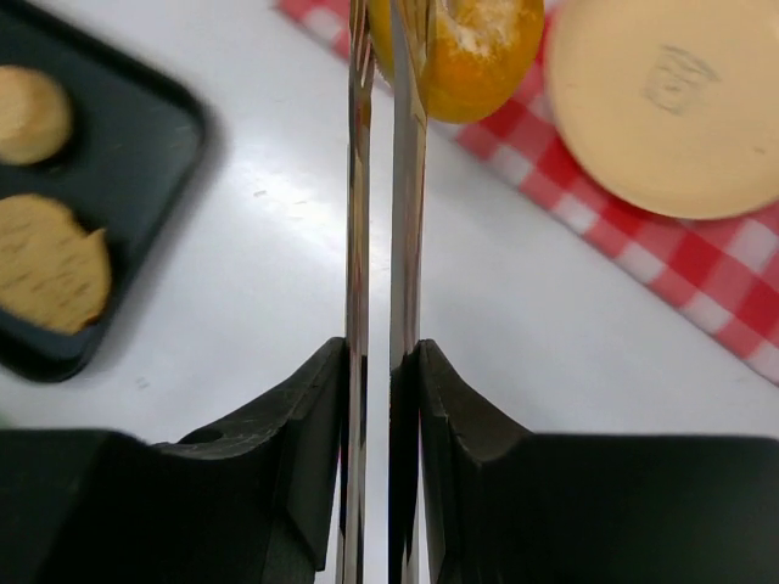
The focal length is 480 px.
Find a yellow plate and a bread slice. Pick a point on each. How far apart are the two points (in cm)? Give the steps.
Yellow plate: pixel (663, 85), depth: about 33.3 cm
Bread slice: pixel (55, 268), depth: about 32.9 cm
Offset in the image plane: about 44.5 cm
Depth offset = 33.3 - 32.9 = 0.4 cm
Straight-line distance = sqrt(offset in the image plane^2 + depth offset^2) = sqrt(44.5^2 + 0.4^2) = 44.5 cm
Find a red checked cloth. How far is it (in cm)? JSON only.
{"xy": [712, 268], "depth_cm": 32.8}
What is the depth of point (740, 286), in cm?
32.7
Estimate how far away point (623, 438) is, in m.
0.03
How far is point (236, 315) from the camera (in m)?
0.35
